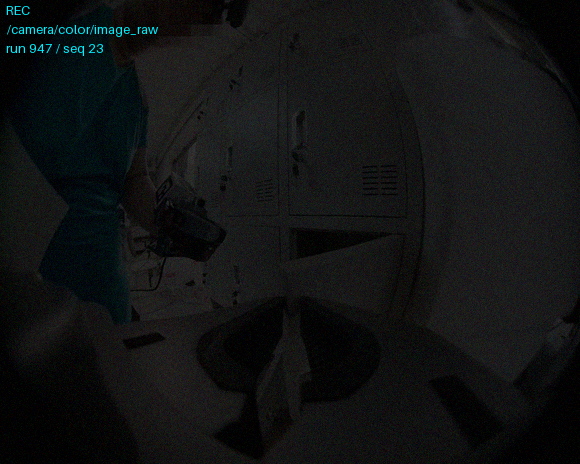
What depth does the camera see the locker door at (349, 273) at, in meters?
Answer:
approximately 0.130 m
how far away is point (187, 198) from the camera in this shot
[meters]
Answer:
approximately 0.234 m
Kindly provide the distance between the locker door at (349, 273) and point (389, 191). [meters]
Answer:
approximately 0.195 m
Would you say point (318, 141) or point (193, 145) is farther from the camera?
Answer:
point (193, 145)
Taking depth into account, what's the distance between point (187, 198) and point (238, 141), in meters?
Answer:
approximately 0.311 m
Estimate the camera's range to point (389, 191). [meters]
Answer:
approximately 0.222 m
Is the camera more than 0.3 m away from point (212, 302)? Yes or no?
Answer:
yes
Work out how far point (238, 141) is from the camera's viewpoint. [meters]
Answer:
approximately 0.418 m
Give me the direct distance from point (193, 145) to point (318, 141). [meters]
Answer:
approximately 3.378 m
